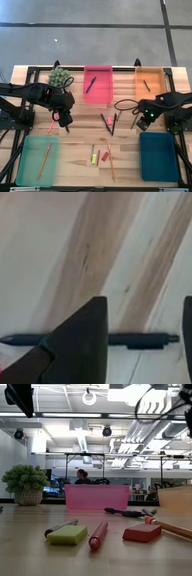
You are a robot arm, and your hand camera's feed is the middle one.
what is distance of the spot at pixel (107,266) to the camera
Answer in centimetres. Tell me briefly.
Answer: The spot at pixel (107,266) lies at roughly 31.8 centimetres from the camera.
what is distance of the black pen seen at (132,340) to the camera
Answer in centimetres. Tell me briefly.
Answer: The black pen seen at (132,340) lies at roughly 31.9 centimetres from the camera.
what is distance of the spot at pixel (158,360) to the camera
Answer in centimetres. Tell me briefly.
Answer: The spot at pixel (158,360) lies at roughly 32.4 centimetres from the camera.
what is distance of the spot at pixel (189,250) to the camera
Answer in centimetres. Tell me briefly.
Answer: The spot at pixel (189,250) lies at roughly 31.6 centimetres from the camera.
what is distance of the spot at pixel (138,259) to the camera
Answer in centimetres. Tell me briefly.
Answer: The spot at pixel (138,259) lies at roughly 31.7 centimetres from the camera.
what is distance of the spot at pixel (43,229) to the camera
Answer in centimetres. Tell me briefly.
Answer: The spot at pixel (43,229) lies at roughly 31.7 centimetres from the camera.
